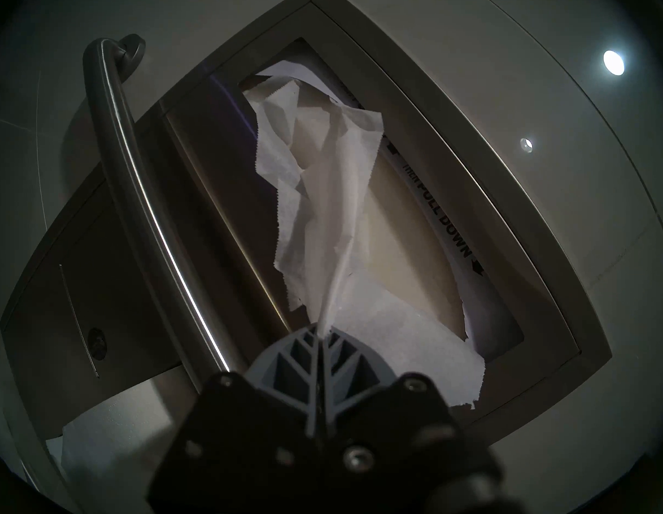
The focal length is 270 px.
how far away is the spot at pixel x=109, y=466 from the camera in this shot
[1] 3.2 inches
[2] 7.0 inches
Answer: 2
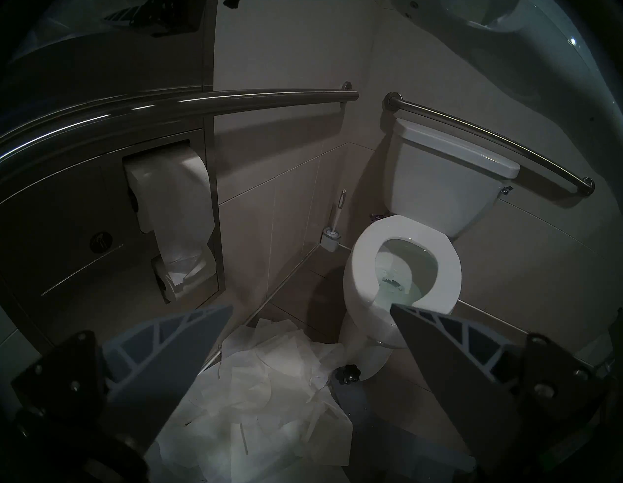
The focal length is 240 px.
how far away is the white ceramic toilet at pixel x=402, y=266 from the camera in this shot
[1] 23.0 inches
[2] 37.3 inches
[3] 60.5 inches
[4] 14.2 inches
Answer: 2
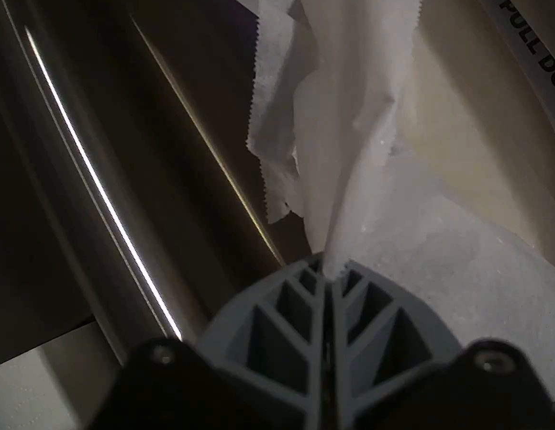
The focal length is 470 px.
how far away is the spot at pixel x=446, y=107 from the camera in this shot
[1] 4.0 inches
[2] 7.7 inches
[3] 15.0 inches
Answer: 2
